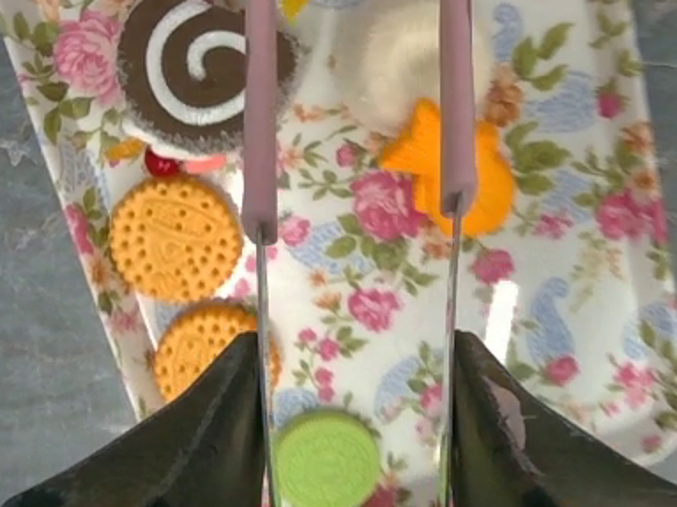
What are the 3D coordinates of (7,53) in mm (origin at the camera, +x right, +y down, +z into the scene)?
(-119, -72, 280)

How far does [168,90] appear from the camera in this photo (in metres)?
0.248

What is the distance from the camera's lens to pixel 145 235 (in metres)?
0.282

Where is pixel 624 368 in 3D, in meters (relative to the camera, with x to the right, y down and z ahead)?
(0.119, 0.048, 0.312)

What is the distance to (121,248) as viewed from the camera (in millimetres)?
283

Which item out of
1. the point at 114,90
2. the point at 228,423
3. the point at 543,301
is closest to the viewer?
the point at 228,423

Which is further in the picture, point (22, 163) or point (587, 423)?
point (587, 423)

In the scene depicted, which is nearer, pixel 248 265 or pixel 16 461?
pixel 248 265

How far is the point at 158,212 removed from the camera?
0.280m

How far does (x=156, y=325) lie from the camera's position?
0.302 meters

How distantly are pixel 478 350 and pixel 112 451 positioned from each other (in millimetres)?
61

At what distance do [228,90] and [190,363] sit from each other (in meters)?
0.107

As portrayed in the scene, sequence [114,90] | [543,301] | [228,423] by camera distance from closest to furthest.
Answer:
[228,423]
[114,90]
[543,301]

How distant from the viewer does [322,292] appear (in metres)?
0.299

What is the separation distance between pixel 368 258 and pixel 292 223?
3.2 cm

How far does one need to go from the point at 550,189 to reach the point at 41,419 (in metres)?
0.223

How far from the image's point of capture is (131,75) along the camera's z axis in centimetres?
24.6

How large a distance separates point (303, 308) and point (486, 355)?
18.3 cm

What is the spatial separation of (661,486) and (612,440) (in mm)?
260

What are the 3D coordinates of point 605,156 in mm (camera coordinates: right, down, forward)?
(103, -37, 291)

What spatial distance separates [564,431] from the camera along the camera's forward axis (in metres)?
0.093

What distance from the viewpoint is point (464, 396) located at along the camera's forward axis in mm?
113

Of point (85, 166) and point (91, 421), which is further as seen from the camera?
point (91, 421)
